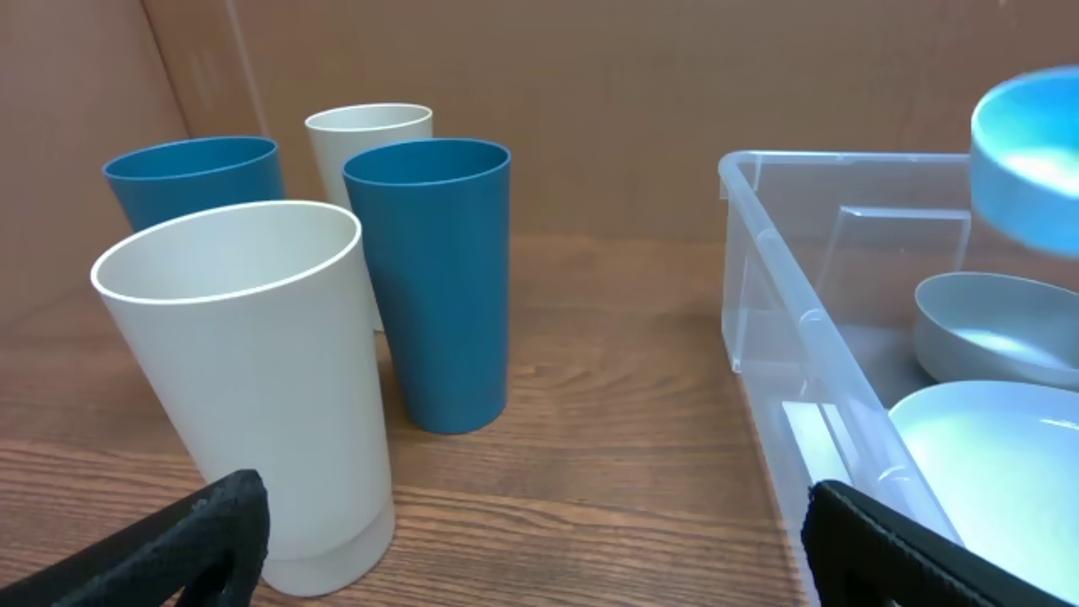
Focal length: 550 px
Input: Suppose you trimmed away the right half of the picture. Would most of the white cup near [257, 306] remain?
Output: yes
Input: Suppose a depth sensor's output is colored so far things are bright and near things are dark. Which of the white cup near [257, 306] or the blue cup near [429, 184] shows up brighter?
Output: the blue cup
Input: If this photo were flipped top-to-bottom, which side of the blue cup near [429, 184] would the white cup near [257, 306] be on: right or left?
Output: left
